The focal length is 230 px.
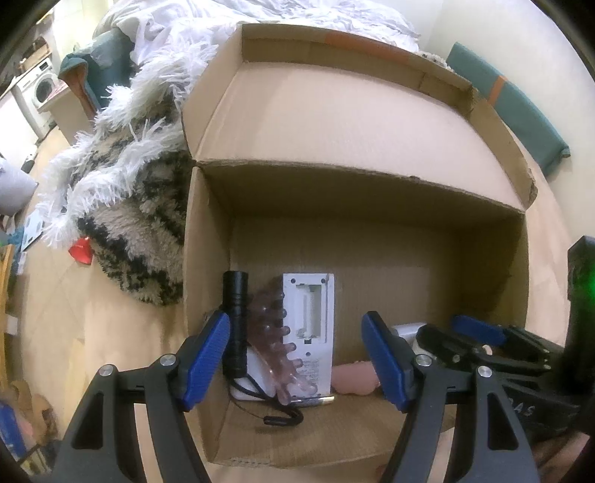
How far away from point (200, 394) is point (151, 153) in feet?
0.567

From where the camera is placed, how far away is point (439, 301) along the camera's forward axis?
8.71 inches

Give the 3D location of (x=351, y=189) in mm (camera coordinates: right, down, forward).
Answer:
(34, -33, 141)

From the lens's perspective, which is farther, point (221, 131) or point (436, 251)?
point (436, 251)

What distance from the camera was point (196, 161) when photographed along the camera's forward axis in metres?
0.107

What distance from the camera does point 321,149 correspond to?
11.9cm

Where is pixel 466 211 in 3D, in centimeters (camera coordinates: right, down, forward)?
(14.5, -2.8, 15.9)

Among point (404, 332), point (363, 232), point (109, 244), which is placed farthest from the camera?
point (363, 232)

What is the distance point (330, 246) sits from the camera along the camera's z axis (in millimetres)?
214

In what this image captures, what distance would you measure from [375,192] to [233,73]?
161 mm

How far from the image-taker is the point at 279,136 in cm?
12.1

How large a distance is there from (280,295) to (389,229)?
0.129m

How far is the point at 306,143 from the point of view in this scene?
0.120 meters

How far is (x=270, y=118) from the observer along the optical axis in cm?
12.9

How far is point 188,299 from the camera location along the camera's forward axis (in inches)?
3.91

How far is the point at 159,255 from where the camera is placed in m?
0.163

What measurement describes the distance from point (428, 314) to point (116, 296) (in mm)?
352

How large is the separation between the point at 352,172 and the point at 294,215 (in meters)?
0.094

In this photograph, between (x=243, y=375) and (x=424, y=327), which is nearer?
(x=424, y=327)

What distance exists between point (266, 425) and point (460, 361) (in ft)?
0.477

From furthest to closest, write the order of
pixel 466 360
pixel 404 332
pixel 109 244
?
pixel 404 332, pixel 109 244, pixel 466 360

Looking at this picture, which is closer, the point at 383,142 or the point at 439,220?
the point at 383,142

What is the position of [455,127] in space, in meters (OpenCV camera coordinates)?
(0.164, -0.122, 0.177)
